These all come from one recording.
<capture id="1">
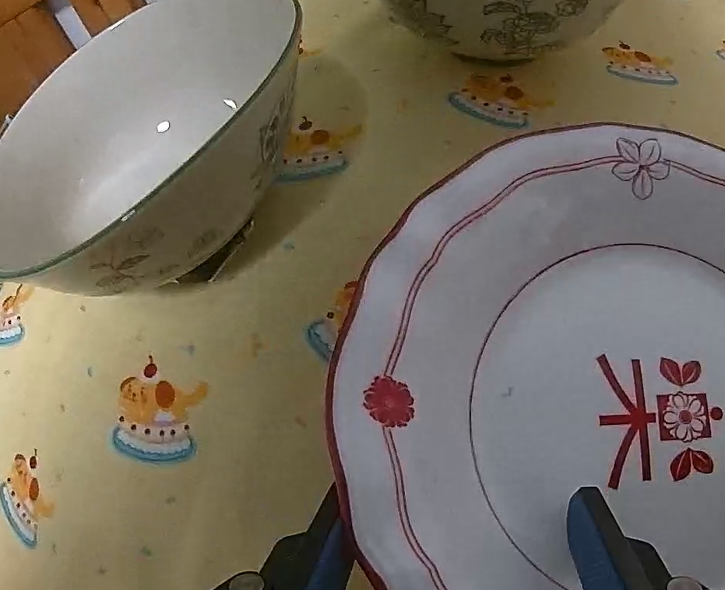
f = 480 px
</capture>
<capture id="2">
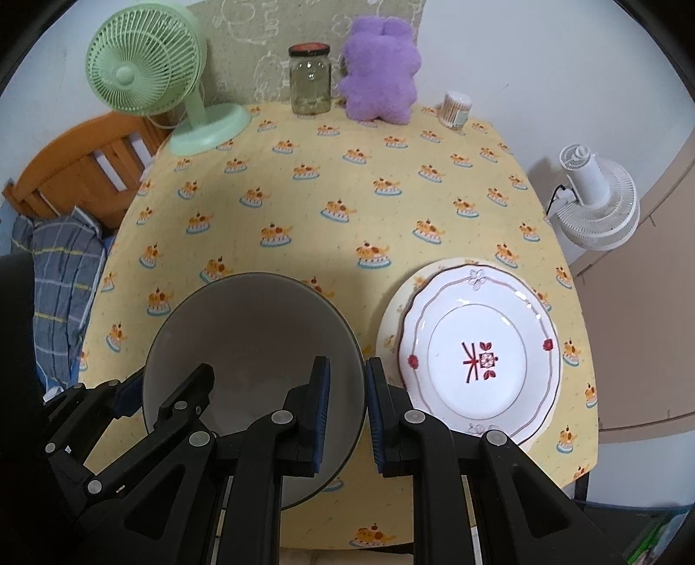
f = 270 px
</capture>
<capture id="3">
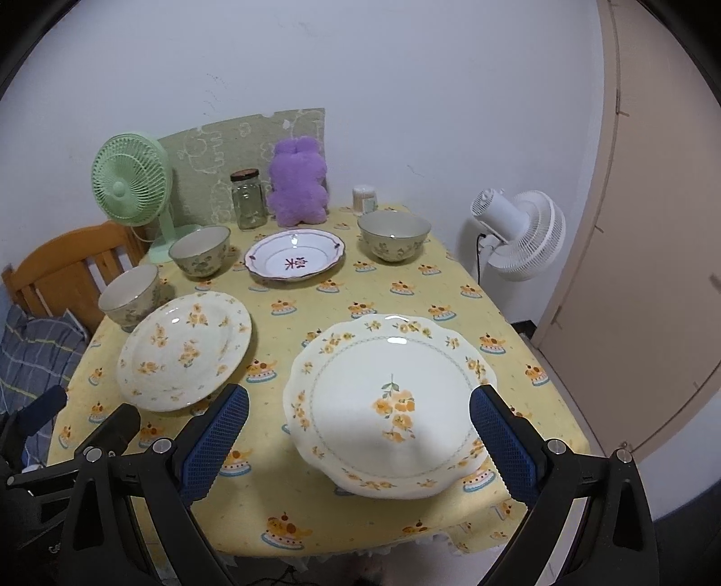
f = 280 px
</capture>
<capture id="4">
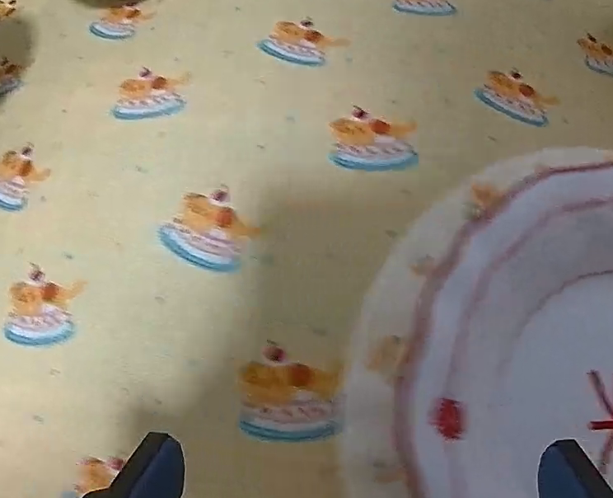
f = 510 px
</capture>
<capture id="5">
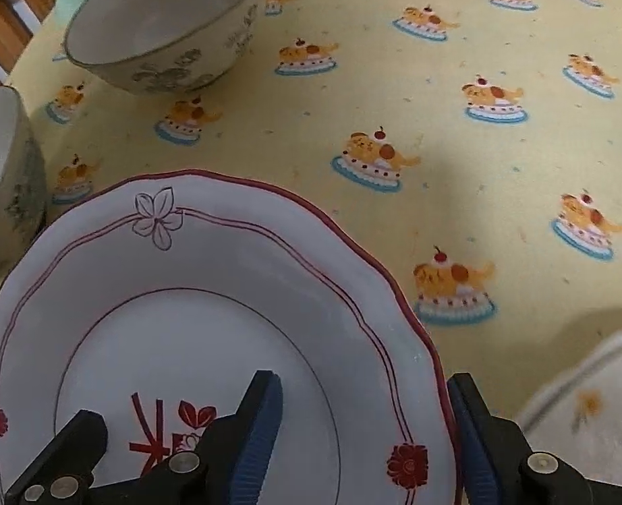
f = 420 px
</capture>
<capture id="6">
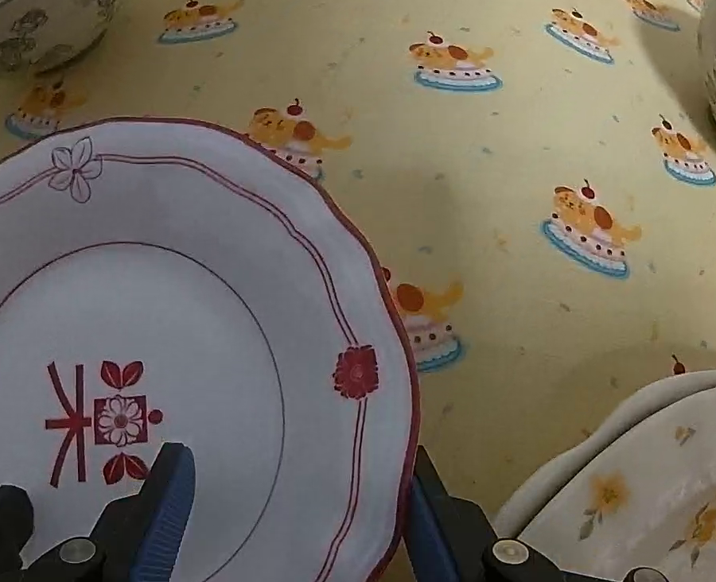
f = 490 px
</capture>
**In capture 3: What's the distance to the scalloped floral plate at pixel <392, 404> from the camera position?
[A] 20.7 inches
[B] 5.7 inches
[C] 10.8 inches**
C

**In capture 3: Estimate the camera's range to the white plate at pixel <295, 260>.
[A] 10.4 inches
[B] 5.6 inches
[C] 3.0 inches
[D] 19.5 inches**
D

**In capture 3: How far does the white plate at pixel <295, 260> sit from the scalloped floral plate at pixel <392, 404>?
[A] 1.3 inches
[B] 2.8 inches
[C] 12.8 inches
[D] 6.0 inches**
C

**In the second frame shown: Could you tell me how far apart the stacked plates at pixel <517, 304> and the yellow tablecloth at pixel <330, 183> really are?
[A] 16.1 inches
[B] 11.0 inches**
B

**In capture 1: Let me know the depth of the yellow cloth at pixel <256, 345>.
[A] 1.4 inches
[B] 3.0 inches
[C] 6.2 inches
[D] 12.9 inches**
C

